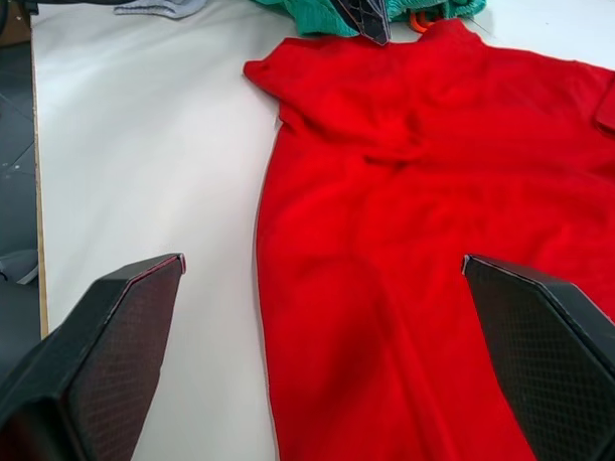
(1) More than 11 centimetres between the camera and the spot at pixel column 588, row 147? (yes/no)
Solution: Yes
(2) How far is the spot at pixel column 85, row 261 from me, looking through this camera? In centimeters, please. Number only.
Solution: 19.9
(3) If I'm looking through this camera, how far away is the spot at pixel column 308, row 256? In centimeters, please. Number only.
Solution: 20.0
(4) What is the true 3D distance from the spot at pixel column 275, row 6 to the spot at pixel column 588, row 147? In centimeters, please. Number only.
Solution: 29.3
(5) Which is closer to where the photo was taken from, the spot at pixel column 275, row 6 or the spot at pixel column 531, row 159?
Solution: spot at pixel column 531, row 159
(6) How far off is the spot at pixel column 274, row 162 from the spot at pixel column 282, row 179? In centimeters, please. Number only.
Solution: 1.5
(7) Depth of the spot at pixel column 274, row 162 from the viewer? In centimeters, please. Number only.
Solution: 24.1
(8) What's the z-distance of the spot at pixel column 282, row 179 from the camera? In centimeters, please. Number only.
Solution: 23.2
